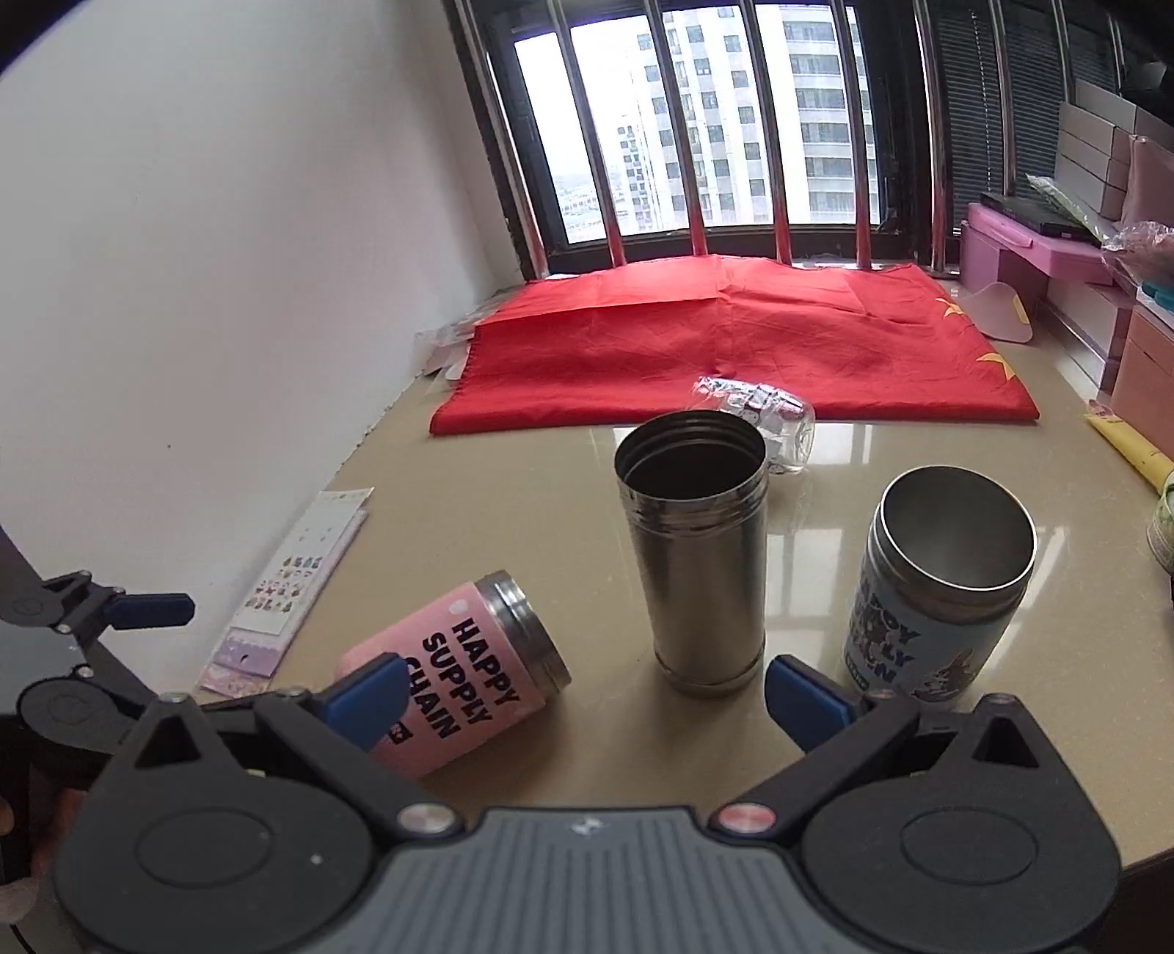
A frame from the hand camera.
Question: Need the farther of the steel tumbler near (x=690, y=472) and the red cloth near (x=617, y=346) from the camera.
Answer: The red cloth.

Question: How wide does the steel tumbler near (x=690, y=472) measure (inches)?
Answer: Around 2.2 inches.

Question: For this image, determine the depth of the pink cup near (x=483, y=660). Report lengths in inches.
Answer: Around 10.2 inches.

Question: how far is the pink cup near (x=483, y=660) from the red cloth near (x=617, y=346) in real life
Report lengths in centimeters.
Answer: Around 44.0 centimeters.

